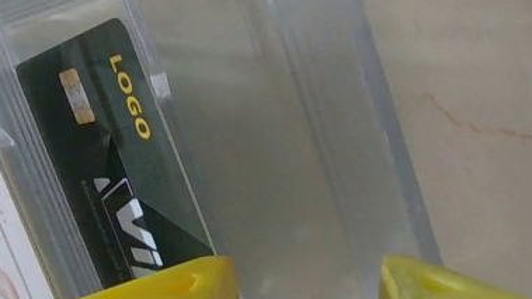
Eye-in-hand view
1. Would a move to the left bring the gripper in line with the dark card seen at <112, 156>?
Yep
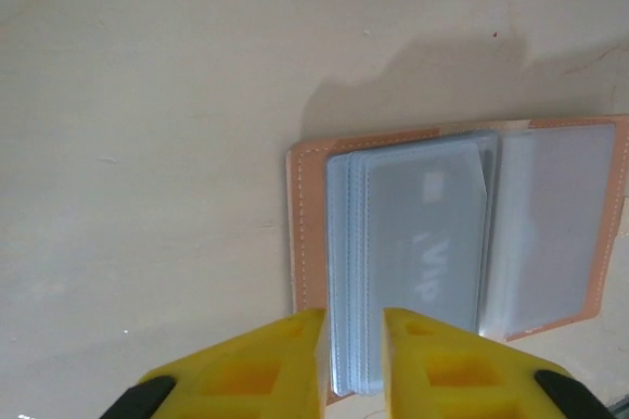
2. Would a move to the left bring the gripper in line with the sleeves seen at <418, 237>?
Nope
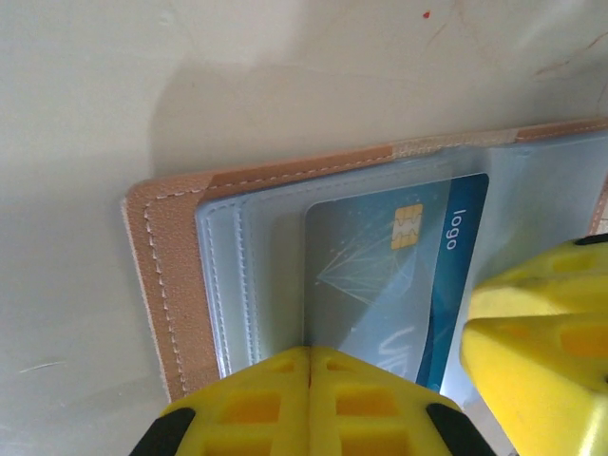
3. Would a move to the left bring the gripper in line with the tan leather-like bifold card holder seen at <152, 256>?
Yep
